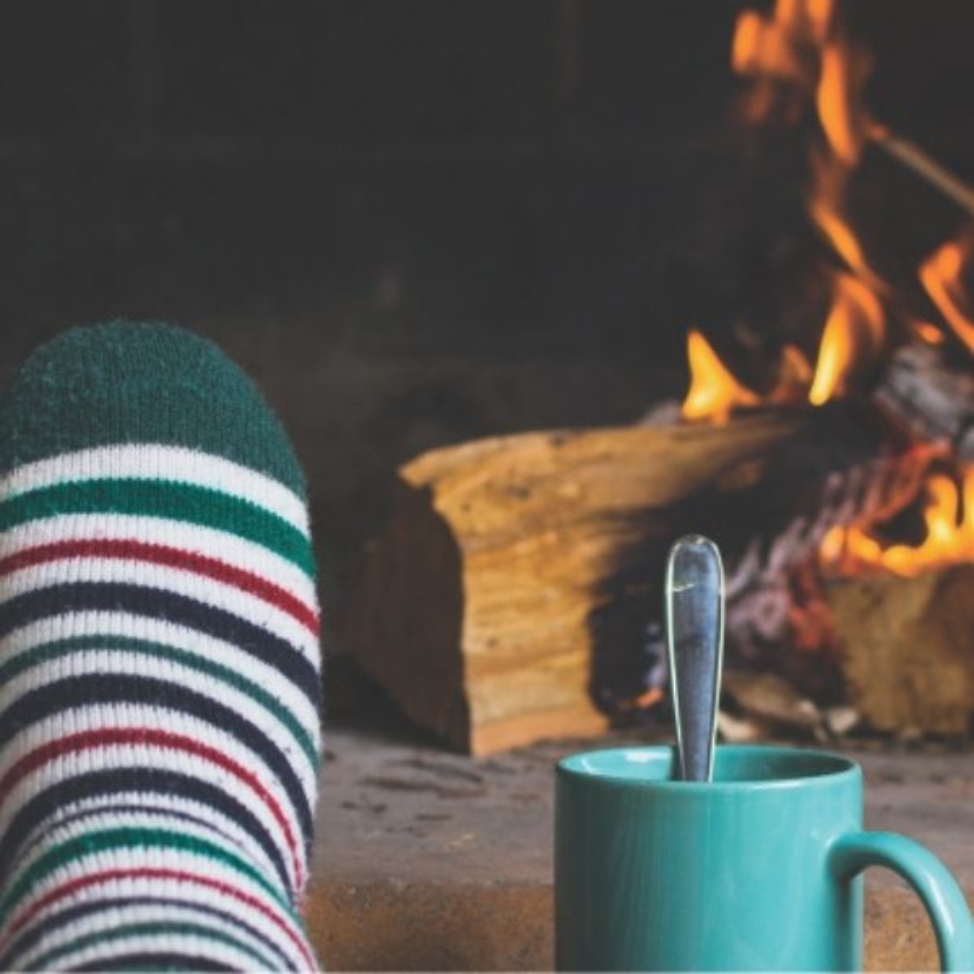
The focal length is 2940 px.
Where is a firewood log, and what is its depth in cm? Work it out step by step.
Location: (528, 568)
Edges: (385, 685), (801, 413)
Apparent size = sqrt((801 - 385)**2 + (685 - 413)**2) = 497 px
Physical size ~ 23.6 cm
Distance = focal length * physical size / apparent size = 2940 * 23.6 / 497 = 139.6 cm
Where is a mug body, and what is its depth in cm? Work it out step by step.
Location: (705, 861)
Edges: (555, 861), (861, 880)
Apparent size = sqrt((861 - 555)**2 + (880 - 861)**2) = 307 px
Physical size ~ 8.0 cm
Distance = focal length * physical size / apparent size = 2940 * 8.0 / 307 = 76.6 cm
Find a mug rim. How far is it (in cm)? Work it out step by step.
Location: (715, 786)
Edges: (555, 770), (861, 770)
Apparent size = 861 - 555 = 306 px
Physical size ~ 8.2 cm
Distance = focal length * physical size / apparent size = 2940 * 8.2 / 306 = 78.8 cm
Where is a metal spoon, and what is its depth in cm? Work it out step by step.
Location: (695, 648)
Edges: (692, 534), (695, 778)
Apparent size = sqrt((695 - 692)**2 + (778 - 534)**2) = 244 px
Physical size ~ 6.7 cm
Distance = focal length * physical size / apparent size = 2940 * 6.7 / 244 = 80.7 cm
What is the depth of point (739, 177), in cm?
173.4
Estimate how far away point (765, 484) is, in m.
1.42
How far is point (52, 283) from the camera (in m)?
1.72
